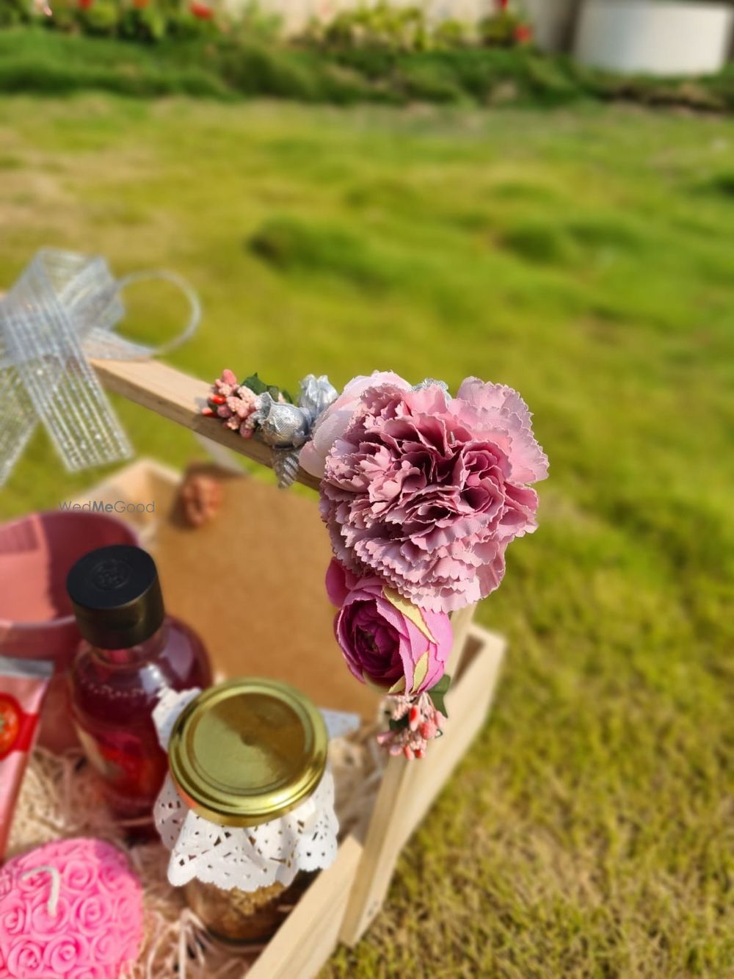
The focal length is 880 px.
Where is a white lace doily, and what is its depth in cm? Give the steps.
Pixel: (242, 843)
Edge pixels: (160, 794), (326, 866)
Size in the image = √((326 - 160)² + (866 - 794)²) = 181 px
Real size ≈ 7.1 cm
Distance = focal length · real size / size in the image = 880 · 7.1 / 181 = 34.5 cm
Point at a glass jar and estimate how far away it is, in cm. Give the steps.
Pixel: (246, 787)
Edge pixels: (239, 942), (252, 679)
Size in the image = √((252 - 239)² + (942 - 679)²) = 263 px
Real size ≈ 10.8 cm
Distance = focal length · real size / size in the image = 880 · 10.8 / 263 = 36.1 cm
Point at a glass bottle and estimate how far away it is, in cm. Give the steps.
Pixel: (128, 673)
Edge pixels: (122, 544), (133, 826)
Size in the image = √((133 - 122)² + (826 - 544)²) = 282 px
Real size ≈ 12.5 cm
Distance = focal length · real size / size in the image = 880 · 12.5 / 282 = 39.0 cm
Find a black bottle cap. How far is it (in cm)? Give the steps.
Pixel: (116, 596)
Edge pixels: (107, 547), (126, 648)
Size in the image = √((126 - 107)² + (648 - 547)²) = 103 px
Real size ≈ 4.1 cm
Distance = focal length · real size / size in the image = 880 · 4.1 / 103 = 35.0 cm
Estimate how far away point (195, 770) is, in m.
0.346
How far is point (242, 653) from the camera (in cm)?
51.3
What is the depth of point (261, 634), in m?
0.511
